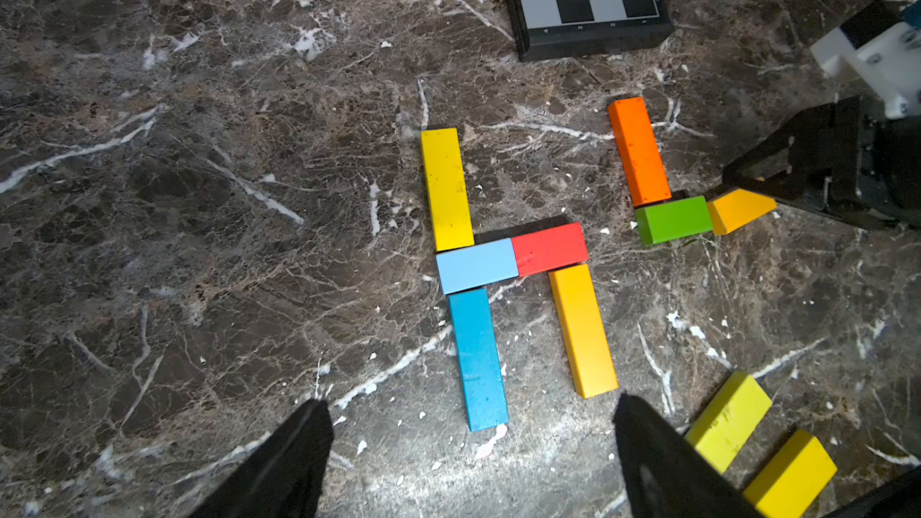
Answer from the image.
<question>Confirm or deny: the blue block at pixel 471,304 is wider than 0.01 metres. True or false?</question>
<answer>true</answer>
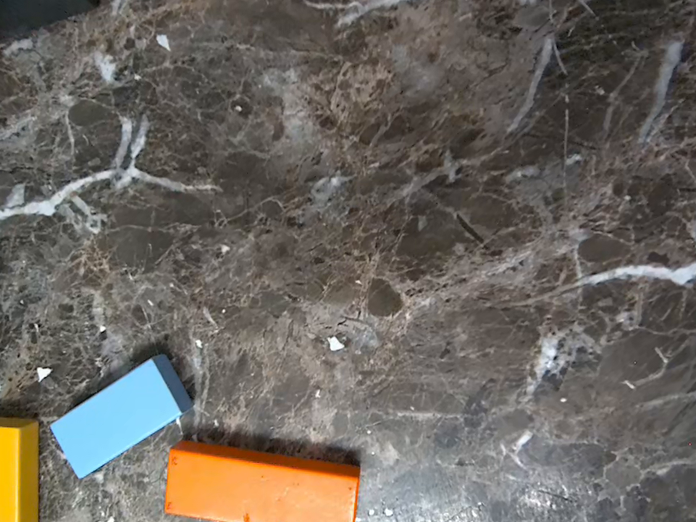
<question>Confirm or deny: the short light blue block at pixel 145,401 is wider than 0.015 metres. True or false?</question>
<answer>true</answer>
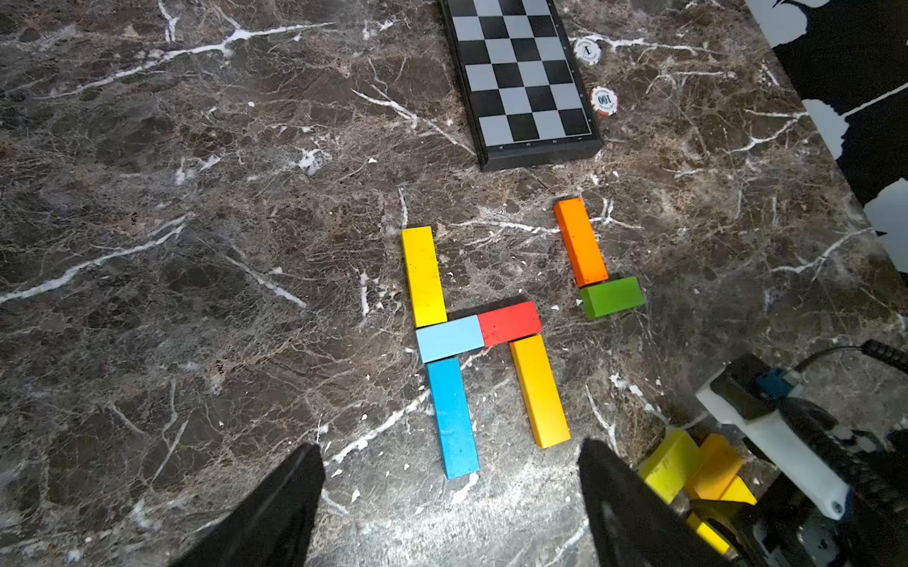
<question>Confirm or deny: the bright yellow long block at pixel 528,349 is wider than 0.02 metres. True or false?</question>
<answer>true</answer>
